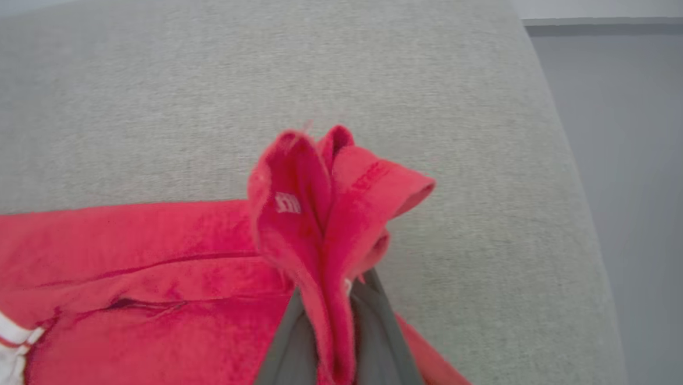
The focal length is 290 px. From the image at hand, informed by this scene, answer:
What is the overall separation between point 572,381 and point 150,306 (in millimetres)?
259

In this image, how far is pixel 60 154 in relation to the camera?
0.712 ft

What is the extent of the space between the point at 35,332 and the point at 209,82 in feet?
0.695

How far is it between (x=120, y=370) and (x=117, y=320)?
0.027m

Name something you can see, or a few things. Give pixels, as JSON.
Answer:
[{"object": "garment", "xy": [320, 209]}]

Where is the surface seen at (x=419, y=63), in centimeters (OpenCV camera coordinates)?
(7.0, -11.5, 25.9)

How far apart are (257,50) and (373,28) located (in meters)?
0.112

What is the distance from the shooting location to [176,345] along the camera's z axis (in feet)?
0.497

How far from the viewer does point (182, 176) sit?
21.0 cm

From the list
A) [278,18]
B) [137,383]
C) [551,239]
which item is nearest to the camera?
[137,383]

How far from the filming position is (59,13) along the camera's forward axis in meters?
0.296

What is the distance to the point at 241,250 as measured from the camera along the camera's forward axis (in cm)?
16.8

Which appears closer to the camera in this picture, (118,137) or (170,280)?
(170,280)

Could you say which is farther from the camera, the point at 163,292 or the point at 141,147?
the point at 141,147

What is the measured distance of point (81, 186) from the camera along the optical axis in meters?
0.207

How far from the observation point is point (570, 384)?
17.1 centimetres

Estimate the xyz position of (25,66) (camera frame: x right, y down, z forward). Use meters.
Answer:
(-0.318, -0.127, 0.262)

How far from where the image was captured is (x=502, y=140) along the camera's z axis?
0.746ft
